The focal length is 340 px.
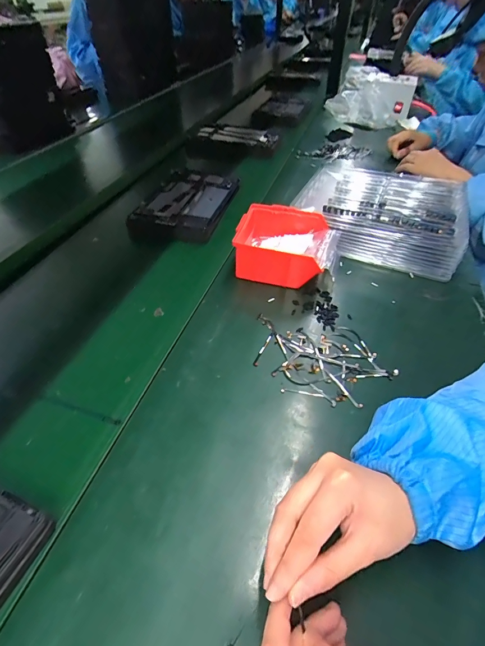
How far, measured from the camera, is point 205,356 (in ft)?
1.357

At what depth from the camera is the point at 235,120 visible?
1483mm

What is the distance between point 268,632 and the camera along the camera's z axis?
19.5 cm

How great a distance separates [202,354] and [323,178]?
43.3 cm

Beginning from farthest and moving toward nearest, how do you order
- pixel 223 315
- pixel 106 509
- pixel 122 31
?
1. pixel 122 31
2. pixel 223 315
3. pixel 106 509

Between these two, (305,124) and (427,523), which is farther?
(305,124)

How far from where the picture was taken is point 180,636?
0.793 feet

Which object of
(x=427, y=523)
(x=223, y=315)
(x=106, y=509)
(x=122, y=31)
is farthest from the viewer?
(x=122, y=31)

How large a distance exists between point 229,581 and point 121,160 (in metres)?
1.514

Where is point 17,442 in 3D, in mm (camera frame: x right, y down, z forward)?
(-225, 120, 341)

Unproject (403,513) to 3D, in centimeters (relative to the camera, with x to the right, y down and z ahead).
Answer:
(11.0, 13.0, 23.2)

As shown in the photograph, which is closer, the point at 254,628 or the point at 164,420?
the point at 254,628

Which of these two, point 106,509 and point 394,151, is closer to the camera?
point 106,509

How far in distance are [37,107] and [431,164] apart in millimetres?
970

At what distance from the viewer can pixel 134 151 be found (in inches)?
54.93

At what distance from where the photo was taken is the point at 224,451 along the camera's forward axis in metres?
0.332

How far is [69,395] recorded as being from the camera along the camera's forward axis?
1.259 ft

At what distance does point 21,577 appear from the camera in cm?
25.5

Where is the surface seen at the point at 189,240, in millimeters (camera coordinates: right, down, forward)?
(-92, -144, 591)

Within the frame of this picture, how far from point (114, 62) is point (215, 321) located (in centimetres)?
120.9

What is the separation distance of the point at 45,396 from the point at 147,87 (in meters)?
1.249

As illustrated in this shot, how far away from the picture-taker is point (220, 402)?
0.371 meters

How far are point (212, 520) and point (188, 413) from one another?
104mm
